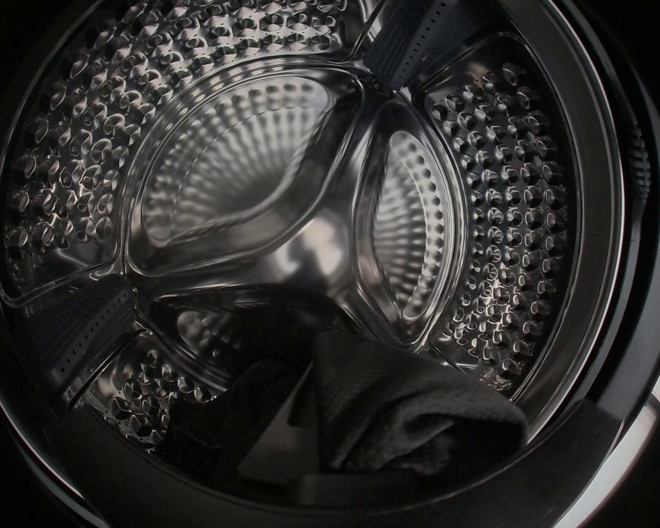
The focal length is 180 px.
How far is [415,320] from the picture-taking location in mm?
274

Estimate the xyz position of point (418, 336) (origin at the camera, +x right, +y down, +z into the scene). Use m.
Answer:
(0.150, 0.122, 0.275)

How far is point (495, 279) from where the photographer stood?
185mm

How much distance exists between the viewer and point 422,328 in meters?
0.28

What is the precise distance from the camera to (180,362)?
0.629ft

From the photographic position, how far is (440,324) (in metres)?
0.27

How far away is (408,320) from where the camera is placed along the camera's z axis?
0.27m

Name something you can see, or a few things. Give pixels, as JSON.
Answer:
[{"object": "steel drum", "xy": [240, 171]}]

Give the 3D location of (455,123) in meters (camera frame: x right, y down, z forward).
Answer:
(0.164, -0.184, 0.166)

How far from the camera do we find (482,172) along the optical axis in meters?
0.18

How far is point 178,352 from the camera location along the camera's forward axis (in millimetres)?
194
